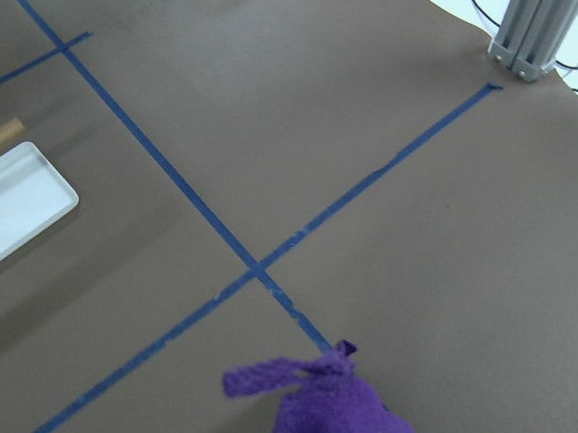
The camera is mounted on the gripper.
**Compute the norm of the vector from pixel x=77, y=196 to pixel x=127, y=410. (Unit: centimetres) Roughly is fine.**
23cm

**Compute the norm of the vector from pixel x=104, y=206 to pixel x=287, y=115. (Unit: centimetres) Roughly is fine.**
22cm

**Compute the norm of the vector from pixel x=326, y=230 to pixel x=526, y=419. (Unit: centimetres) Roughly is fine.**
23cm

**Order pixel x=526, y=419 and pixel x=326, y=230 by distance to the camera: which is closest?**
Pixel x=526, y=419

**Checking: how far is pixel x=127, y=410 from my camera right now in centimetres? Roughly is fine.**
42cm

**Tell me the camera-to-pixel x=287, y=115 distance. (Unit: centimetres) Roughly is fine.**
57cm

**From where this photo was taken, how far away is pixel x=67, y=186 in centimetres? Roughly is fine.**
54cm

